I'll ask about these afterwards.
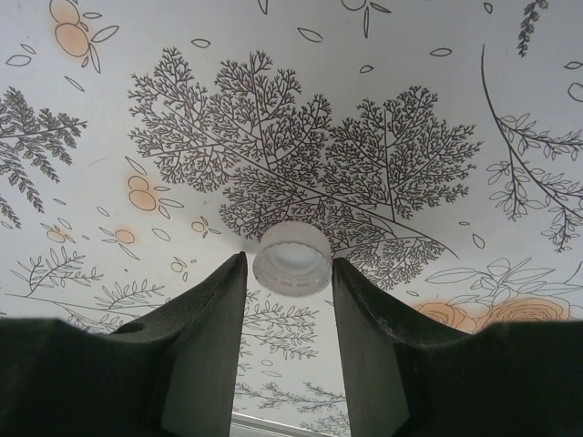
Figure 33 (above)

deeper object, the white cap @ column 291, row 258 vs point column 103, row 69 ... white cap @ column 291, row 258
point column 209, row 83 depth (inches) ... 4.5
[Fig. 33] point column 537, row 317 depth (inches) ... 6.4
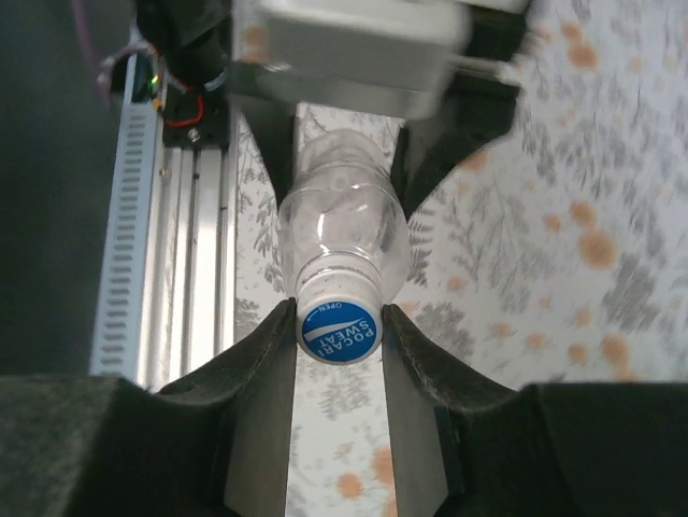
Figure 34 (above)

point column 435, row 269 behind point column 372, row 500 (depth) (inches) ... 2.7
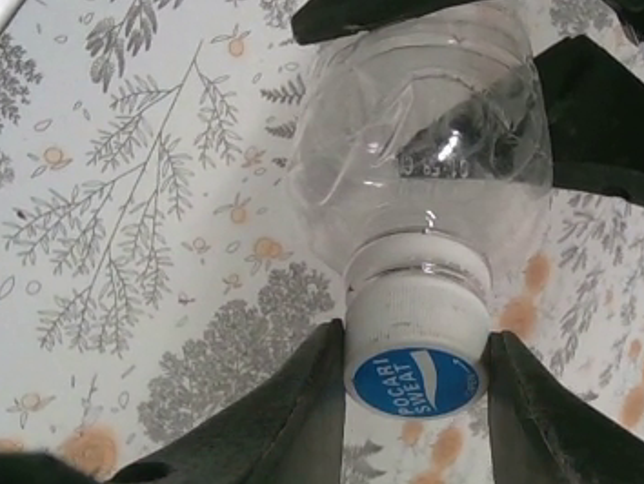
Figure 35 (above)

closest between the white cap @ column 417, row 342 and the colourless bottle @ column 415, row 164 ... white cap
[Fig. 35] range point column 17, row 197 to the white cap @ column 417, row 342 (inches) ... 10.6
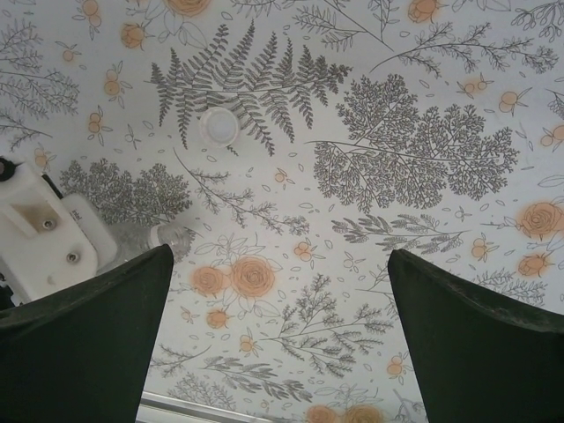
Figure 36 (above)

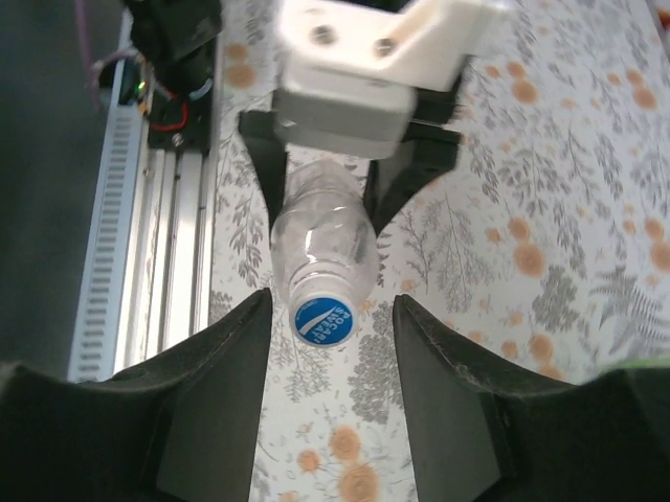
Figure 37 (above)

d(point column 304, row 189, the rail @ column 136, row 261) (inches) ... 11.1
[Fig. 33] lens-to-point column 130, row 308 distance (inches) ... 7.4
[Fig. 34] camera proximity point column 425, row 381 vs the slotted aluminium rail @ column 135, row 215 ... point column 425, row 381
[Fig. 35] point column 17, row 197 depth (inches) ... 13.7
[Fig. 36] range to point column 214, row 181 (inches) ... 11.5
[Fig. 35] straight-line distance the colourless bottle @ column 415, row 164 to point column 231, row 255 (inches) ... 10.1
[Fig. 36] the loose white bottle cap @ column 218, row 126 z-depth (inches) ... 10.8
